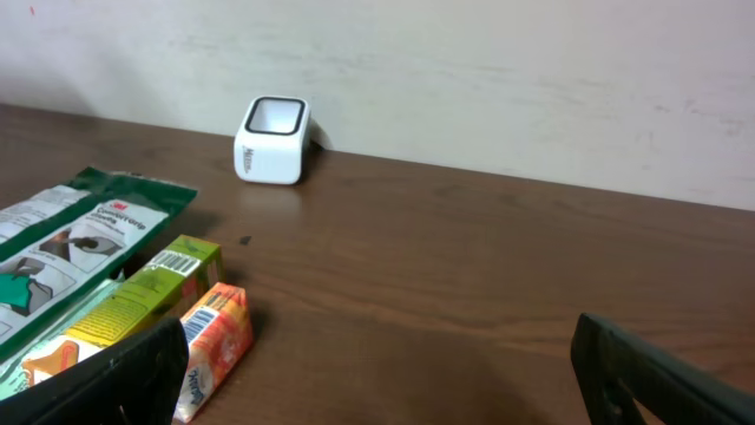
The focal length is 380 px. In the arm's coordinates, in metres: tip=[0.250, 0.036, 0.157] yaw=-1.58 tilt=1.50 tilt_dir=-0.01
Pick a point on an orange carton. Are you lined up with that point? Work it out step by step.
Orange carton: pixel (216, 322)
Spot straight below the gripper: below the image
Offset right in the image ≈ -0.095 m
Offset up in the image ≈ 0.109 m
Image right, in the arm's axes = (cos(yaw), sin(yaw)) = (cos(-1.58), sin(-1.58)) = (-0.009, -1.000)
Image up, in the arm's axes = (-sin(yaw), cos(yaw)) = (1.000, -0.009)
Move = offset right * image right + offset up * image up = -0.095 * (-0.009, -1.000) + 0.109 * (1.000, -0.009) = (0.110, 0.094) m
Target = tip + move = (0.250, 0.036) + (0.110, 0.094) = (0.360, 0.130) m
Length of the move = sqrt(0.110^2 + 0.094^2) = 0.145 m
Lined up (within 0.02 m)? 0.145 >= 0.02, so no
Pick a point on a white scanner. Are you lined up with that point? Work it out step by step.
White scanner: pixel (271, 142)
Spot straight below the gripper: below the image
Offset right in the image ≈ -0.129 m
Offset up in the image ≈ 0.400 m
Image right, in the arm's axes = (cos(yaw), sin(yaw)) = (cos(-1.58), sin(-1.58)) = (-0.009, -1.000)
Image up, in the arm's axes = (-sin(yaw), cos(yaw)) = (1.000, -0.009)
Move = offset right * image right + offset up * image up = -0.129 * (-0.009, -1.000) + 0.400 * (1.000, -0.009) = (0.401, 0.125) m
Target = tip + move = (0.250, 0.036) + (0.401, 0.125) = (0.651, 0.161) m
Length of the move = sqrt(0.401^2 + 0.125^2) = 0.420 m
Lined up (within 0.02 m)? 0.420 >= 0.02, so no
